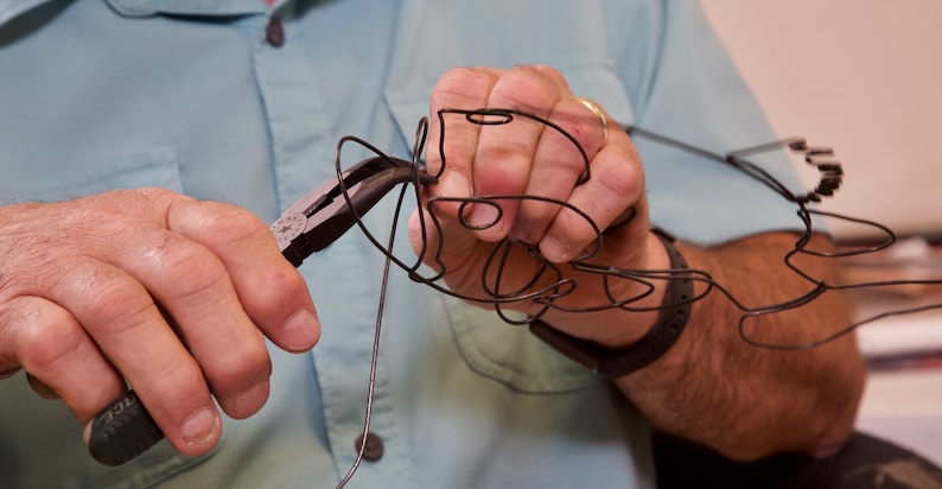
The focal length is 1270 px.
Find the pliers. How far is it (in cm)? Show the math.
Location: (297, 246)
Edge pixels: (95, 457), (389, 158)
Span in pixels = sqrt((389 - 95)^2 + (457 - 158)^2) = 419 px
True span: about 18.0 cm
Depth = focal length * true span / span in pixels = 1270 * 18.0 / 419 = 54.6 cm
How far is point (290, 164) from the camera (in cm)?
72.4
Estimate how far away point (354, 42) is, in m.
0.766
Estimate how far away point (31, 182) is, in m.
0.689
